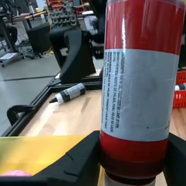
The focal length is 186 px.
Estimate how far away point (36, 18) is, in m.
4.997
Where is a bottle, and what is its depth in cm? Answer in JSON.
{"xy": [142, 86], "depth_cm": 7.3}
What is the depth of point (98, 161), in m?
0.086
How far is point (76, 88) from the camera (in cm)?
59.6
